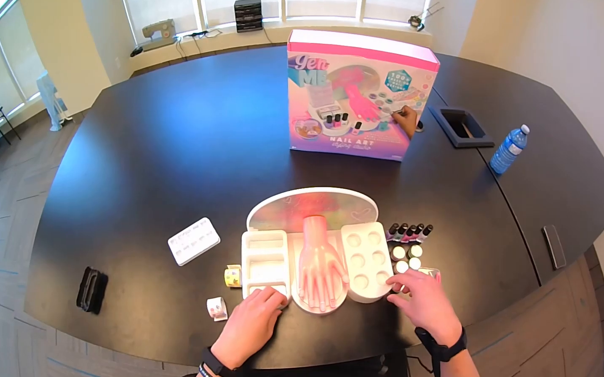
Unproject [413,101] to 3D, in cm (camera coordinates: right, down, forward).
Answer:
(24.7, -19.5, 51.4)

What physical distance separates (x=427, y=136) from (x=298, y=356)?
721 millimetres

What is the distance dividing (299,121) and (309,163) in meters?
0.135

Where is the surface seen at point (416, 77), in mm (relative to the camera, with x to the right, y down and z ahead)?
(236, -232, 463)

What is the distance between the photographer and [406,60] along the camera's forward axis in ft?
1.437

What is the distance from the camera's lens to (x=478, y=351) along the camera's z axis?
0.966 meters

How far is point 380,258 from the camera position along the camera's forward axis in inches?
18.76

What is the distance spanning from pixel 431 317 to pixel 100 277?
2.310 ft

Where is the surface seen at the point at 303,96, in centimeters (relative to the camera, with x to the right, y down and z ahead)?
(0.3, -20.1, 54.4)

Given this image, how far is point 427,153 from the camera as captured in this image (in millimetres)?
712

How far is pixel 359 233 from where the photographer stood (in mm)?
508

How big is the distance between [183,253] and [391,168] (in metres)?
0.574

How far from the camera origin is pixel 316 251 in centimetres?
47.1

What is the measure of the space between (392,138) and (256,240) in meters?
0.402

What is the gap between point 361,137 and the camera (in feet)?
2.055

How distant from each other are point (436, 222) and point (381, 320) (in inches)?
10.71

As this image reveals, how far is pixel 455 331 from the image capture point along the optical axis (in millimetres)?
300

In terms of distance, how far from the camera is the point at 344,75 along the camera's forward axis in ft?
1.609
